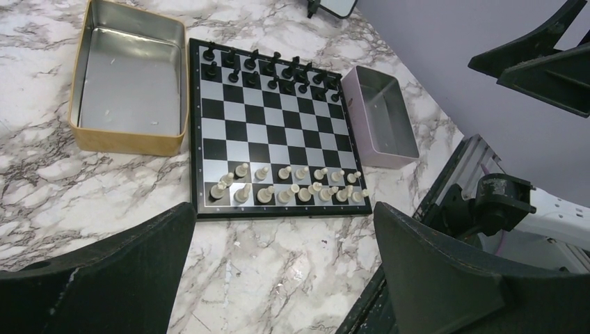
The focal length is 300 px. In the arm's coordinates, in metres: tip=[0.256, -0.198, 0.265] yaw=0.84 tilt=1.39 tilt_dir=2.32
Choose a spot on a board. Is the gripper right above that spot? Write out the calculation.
Board: pixel (261, 126)
Spot straight below the gripper: (194, 280)
Error right in the image ~ 0.060 m
Error up in the image ~ 0.220 m
Image right, in the arm's axes = (cos(yaw), sin(yaw)) = (cos(0.84), sin(0.84)) = (0.667, 0.745)
Image up, in the arm's axes = (-sin(yaw), cos(yaw)) = (-0.745, 0.667)
Move = error right * image right + error up * image up = 0.060 * (0.667, 0.745) + 0.220 * (-0.745, 0.667) = (-0.124, 0.191) m
New position = tip + move = (0.256, -0.198) + (-0.124, 0.191) = (0.132, -0.007) m
Distance to move = sqrt((-0.124)**2 + 0.191**2) = 0.228 m
Lined up (within 0.02 m)? 0.228 >= 0.02, so no
